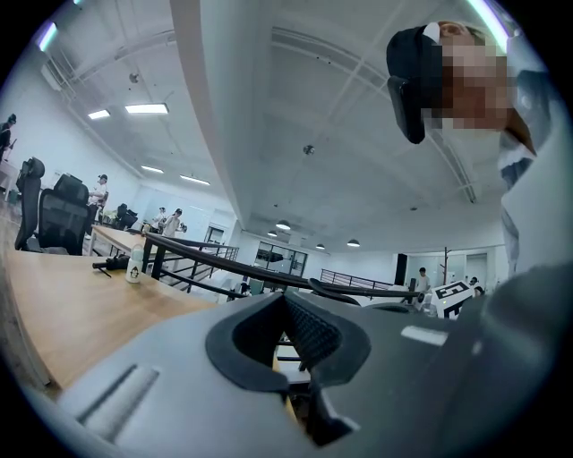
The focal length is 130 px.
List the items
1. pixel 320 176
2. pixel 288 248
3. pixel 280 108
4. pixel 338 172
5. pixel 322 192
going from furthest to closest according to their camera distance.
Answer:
pixel 288 248 → pixel 322 192 → pixel 320 176 → pixel 338 172 → pixel 280 108

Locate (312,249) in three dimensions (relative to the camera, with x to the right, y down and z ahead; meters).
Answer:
(1.666, 1.309, 7.154)

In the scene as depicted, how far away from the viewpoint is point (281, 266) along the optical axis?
22.015 ft

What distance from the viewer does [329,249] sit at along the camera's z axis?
7016mm

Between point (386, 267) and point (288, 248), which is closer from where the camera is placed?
point (386, 267)

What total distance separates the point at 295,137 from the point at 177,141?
12.227 feet

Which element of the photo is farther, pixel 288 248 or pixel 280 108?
pixel 288 248

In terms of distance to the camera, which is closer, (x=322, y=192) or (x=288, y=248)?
(x=322, y=192)

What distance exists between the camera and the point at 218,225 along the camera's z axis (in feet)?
17.296

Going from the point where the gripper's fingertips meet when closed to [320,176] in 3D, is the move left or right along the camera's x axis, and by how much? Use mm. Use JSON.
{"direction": "right", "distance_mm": 1108}

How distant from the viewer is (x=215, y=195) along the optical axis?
5247mm

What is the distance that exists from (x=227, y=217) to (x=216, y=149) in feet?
13.941

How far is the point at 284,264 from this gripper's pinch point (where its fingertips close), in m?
6.929

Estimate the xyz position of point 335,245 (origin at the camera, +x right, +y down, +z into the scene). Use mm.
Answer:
(2942, 1118, 7009)

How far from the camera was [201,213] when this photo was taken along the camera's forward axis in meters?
5.029

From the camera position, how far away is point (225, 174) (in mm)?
2039

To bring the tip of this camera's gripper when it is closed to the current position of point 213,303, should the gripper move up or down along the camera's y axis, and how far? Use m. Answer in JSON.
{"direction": "down", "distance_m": 0.426}

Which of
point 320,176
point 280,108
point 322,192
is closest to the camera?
point 280,108

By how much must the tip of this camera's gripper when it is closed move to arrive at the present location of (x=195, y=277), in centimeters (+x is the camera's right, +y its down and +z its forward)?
(-158.3, 91.8, 203.5)

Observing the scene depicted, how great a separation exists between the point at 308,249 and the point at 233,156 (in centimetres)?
614.4

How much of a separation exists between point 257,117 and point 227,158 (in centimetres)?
120.9

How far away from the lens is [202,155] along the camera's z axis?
152.60 inches

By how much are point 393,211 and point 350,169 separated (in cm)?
265.8

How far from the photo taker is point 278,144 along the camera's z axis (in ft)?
9.650

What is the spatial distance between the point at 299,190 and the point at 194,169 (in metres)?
4.320

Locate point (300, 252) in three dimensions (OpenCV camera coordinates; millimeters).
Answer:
(1006, 1466, 7002)

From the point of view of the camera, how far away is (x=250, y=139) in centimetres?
239.0
